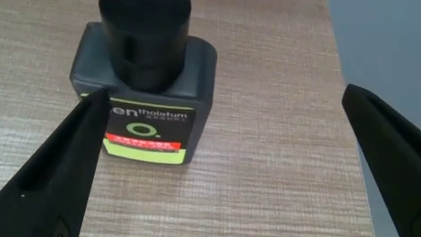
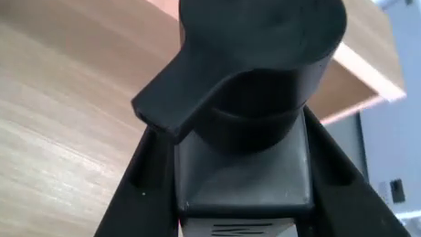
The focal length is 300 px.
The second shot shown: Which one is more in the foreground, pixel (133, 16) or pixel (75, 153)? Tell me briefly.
Pixel (75, 153).

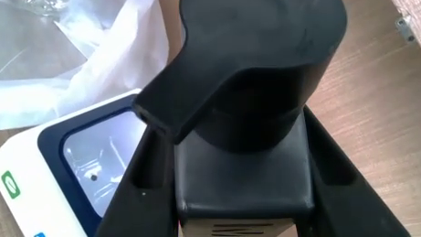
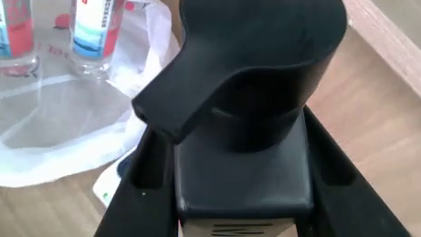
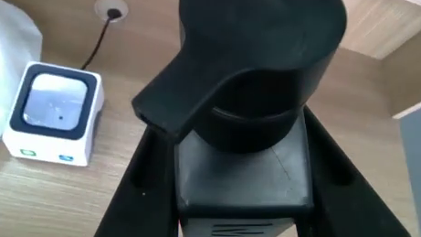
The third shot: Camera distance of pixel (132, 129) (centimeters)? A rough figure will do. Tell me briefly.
23 centimetres.

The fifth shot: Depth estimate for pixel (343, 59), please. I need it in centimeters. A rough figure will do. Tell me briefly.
Approximately 55 centimetres.

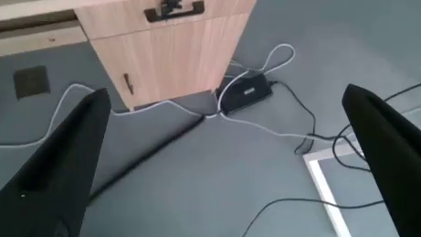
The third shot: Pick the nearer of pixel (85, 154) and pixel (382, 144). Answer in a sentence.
It looks like pixel (85, 154) is nearer.

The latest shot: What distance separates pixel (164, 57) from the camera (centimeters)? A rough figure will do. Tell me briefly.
63 centimetres, roughly.

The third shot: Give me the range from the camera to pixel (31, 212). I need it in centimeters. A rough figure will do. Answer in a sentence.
I'd say 19 centimetres.

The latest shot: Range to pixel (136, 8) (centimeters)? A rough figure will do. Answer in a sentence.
The depth is 44 centimetres.

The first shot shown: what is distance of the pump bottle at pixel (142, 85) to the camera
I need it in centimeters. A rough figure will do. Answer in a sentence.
I'd estimate 12 centimetres.

